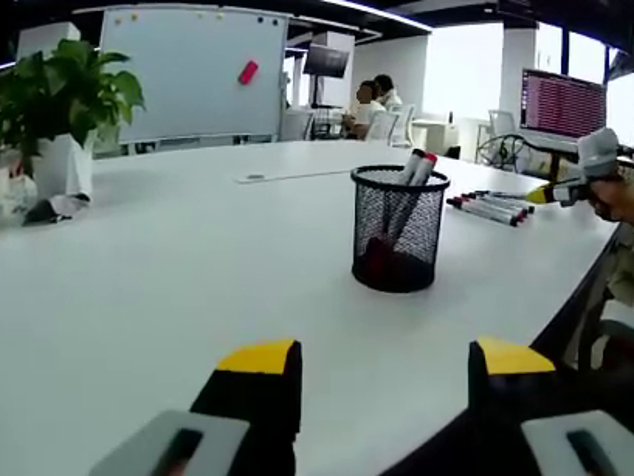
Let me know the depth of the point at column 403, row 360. 20.8 centimeters
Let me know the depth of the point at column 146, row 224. 43.1 centimeters
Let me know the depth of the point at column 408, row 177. 30.1 centimeters
